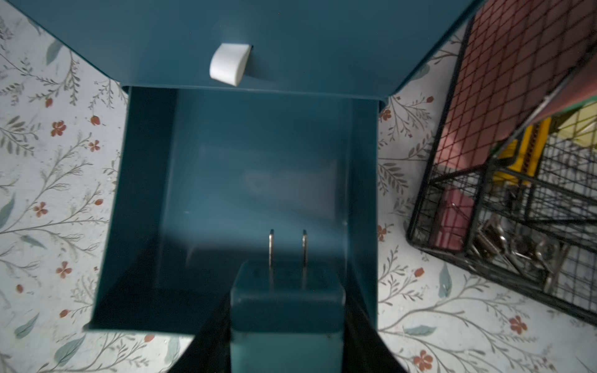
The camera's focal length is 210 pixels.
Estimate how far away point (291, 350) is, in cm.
7.2
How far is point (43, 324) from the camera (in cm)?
19.3
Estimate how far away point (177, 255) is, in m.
0.197
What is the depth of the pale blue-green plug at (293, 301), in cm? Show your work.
Physical size ≈ 3.9 cm
Opposite edges: (230, 301), (344, 301)
Apparent size = 344 − 230 = 114 px
Distance = focal length × physical size ÷ apparent size = 210 × 3.9 ÷ 114 = 7.2 cm
